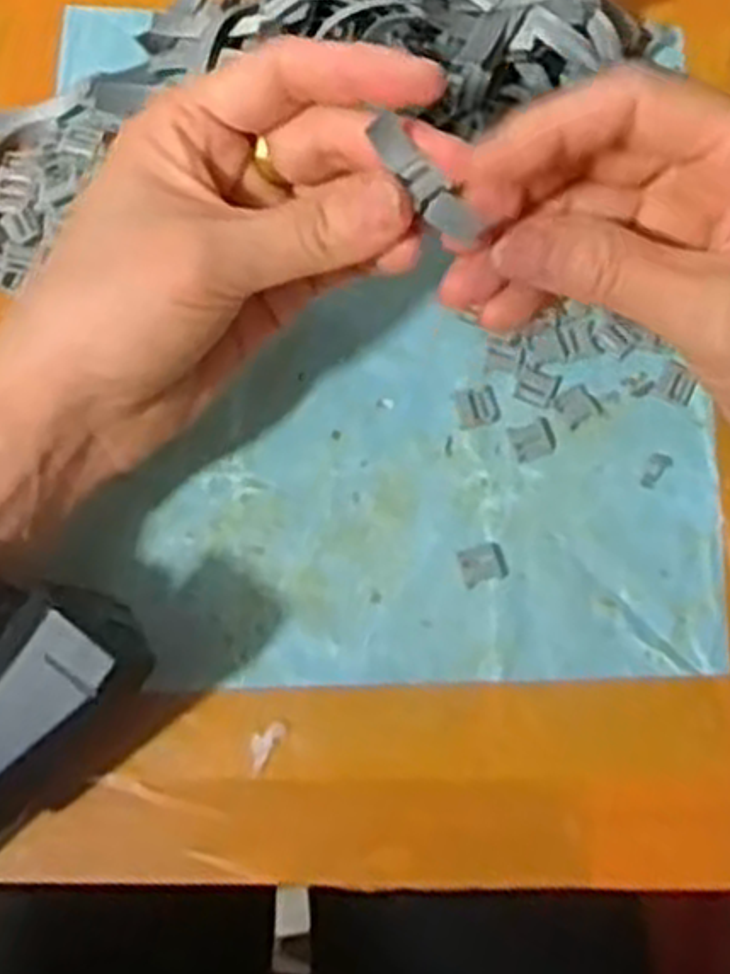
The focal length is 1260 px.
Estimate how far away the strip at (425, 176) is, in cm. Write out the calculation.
Edges: (372, 120), (473, 247)
Actual size ≈ 4.1 cm
Size in pixels = √((473 − 372)² + (247 − 120)²) = 162 px
Depth = focal length × actual size ÷ size in pixels = 1260 × 4.1 ÷ 162 = 31.9 cm
